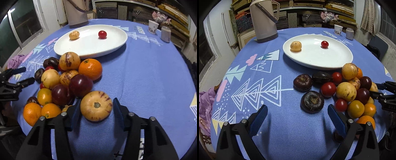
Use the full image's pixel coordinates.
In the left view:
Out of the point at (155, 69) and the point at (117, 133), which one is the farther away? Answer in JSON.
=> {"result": "point at (155, 69)"}
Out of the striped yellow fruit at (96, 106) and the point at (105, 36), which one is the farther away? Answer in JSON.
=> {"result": "point at (105, 36)"}
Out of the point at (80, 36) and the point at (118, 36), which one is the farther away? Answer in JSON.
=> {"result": "point at (80, 36)"}
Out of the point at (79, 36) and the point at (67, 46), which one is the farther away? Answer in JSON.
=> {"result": "point at (79, 36)"}
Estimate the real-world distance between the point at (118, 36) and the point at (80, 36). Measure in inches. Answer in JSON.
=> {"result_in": 6.4}
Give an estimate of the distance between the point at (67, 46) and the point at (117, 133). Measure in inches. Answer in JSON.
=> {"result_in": 11.7}
